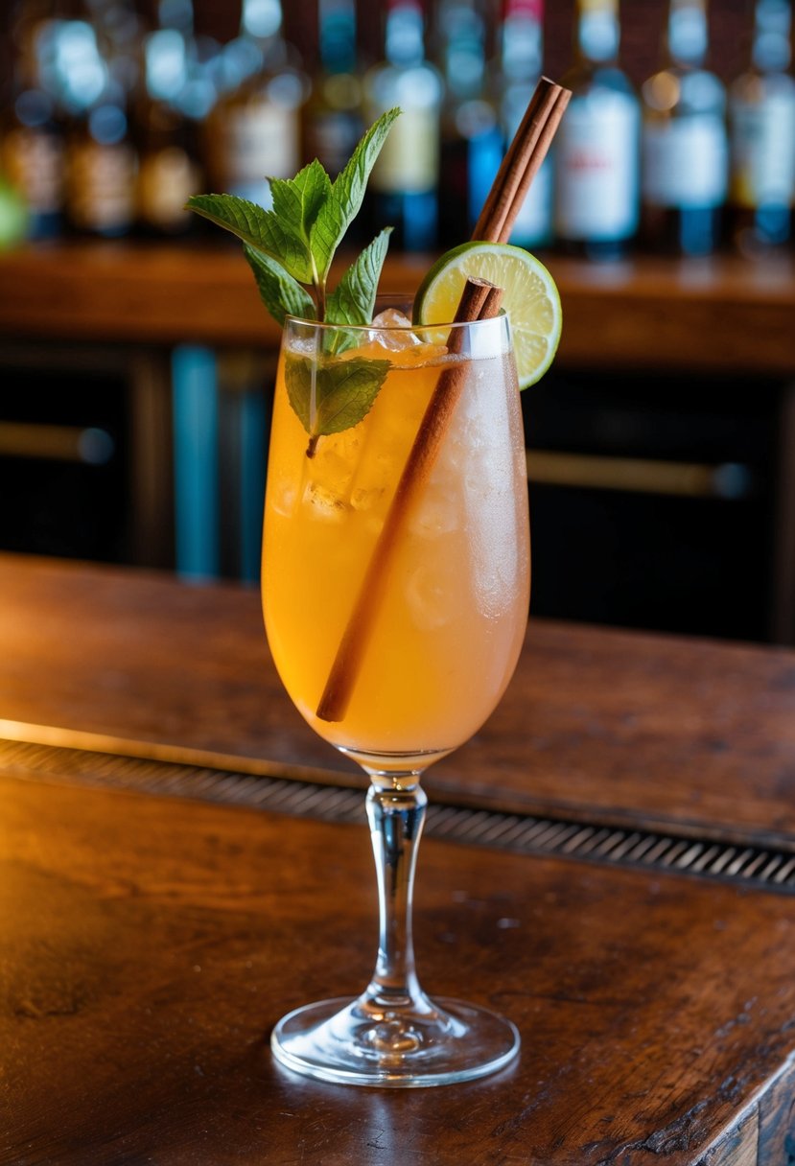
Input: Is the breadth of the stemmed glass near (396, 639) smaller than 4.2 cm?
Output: no
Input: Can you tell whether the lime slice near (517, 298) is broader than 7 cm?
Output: no
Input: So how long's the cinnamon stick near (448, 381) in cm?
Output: approx. 17.6 cm
